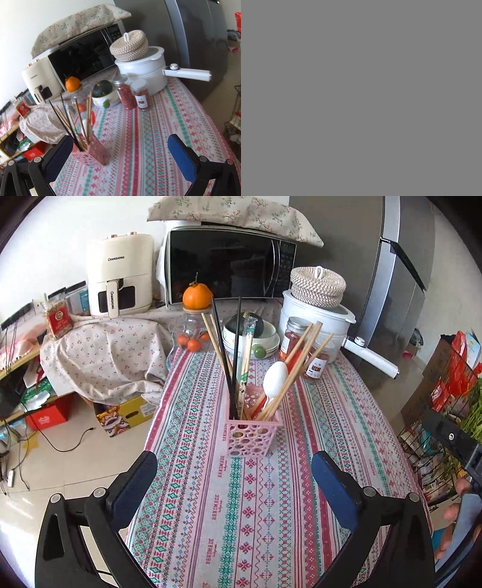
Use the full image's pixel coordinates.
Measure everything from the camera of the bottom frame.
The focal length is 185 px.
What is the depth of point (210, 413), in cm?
36.8
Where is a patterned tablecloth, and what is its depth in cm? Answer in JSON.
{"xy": [265, 513], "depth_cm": 23.7}
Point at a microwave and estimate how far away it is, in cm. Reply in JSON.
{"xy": [223, 268], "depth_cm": 47.7}
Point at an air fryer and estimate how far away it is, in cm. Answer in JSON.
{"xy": [119, 277], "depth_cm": 38.4}
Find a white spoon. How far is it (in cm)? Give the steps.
Location: (275, 381)
Endpoints: (263, 381), (282, 389)
Apparent size = sqrt((282 - 263)**2 + (389 - 381)**2) = 21 px
True size ~ 2.9 cm
Depth = focal length * true size / apparent size = 185 * 2.9 / 21 = 25.5 cm
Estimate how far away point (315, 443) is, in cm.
33.4
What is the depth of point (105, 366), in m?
0.492
